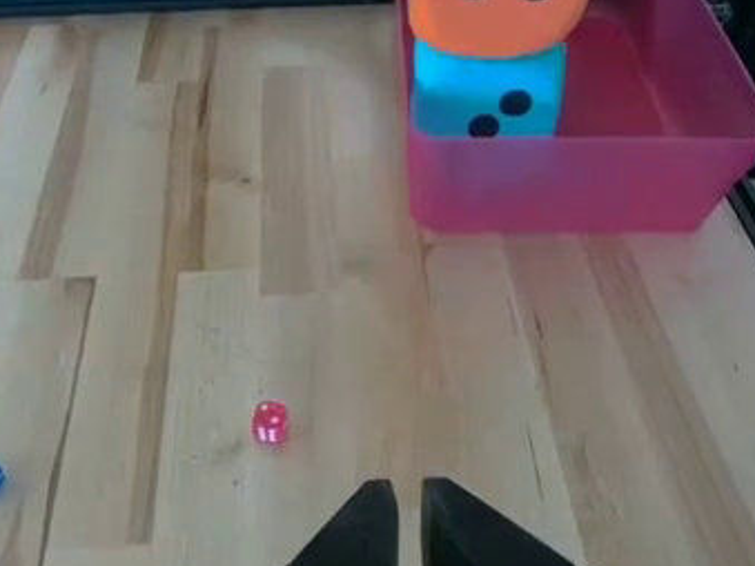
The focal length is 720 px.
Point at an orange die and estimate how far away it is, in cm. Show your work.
Location: (484, 14)
Edge pixels: (410, 14), (582, 14)
Apparent size = 582 - 410 = 172 px
True size ≈ 8.0 cm
Distance = focal length * true size / apparent size = 720 * 8.0 / 172 = 33.5 cm
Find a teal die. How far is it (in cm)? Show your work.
Location: (484, 96)
Edge pixels: (413, 88), (562, 93)
Apparent size = sqrt((562 - 413)^2 + (93 - 88)^2) = 149 px
True size ≈ 7.9 cm
Distance = focal length * true size / apparent size = 720 * 7.9 / 149 = 38.2 cm
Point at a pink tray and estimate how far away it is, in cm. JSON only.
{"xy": [646, 157], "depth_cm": 35.9}
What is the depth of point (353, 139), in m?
0.458
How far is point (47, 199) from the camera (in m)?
0.424
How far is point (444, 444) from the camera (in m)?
0.326
